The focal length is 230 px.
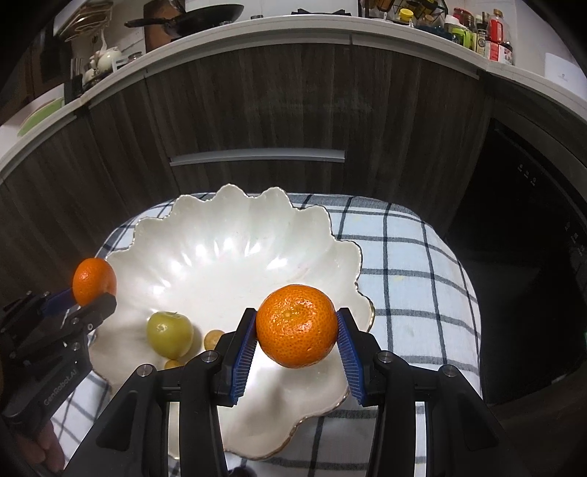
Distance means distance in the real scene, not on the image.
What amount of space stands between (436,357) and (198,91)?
73.7 centimetres

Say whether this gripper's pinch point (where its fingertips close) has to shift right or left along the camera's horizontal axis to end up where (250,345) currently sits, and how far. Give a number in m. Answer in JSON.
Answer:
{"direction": "left", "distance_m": 0.021}

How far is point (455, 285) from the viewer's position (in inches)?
9.05

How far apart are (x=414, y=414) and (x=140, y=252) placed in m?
0.292

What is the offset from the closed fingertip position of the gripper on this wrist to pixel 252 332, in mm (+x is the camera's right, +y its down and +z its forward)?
(-21, 0, -32)

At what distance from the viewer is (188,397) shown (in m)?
0.051

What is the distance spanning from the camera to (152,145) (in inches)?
23.35

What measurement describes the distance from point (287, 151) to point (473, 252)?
0.614 meters

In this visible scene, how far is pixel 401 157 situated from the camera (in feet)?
1.807

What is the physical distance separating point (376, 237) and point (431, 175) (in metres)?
0.467

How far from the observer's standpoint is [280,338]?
9.6 centimetres

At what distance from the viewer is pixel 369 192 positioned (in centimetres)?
66.1

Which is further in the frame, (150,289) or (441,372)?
(150,289)

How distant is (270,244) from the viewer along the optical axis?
26.6cm

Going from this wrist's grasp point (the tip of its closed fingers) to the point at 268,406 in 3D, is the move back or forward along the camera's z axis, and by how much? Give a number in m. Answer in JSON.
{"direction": "forward", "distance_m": 0.024}

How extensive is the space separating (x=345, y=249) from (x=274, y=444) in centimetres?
16.8

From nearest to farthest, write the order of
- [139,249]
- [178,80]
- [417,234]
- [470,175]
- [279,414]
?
[279,414], [139,249], [417,234], [178,80], [470,175]

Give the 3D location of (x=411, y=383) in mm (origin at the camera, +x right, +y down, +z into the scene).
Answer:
(36, 42, 56)

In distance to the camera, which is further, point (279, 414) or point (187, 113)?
point (187, 113)

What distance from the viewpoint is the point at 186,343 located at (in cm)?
17.6

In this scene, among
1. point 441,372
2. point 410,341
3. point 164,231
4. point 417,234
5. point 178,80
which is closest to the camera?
point 441,372

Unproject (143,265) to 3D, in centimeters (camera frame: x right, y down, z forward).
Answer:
(-18.6, 1.6, 23.1)

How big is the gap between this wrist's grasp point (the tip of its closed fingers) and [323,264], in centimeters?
10.1

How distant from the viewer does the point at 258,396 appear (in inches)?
6.45

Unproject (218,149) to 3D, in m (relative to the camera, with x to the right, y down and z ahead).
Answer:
(-0.237, -0.311, 0.609)

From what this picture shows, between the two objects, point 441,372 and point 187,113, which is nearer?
point 441,372

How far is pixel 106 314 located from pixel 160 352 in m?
0.061
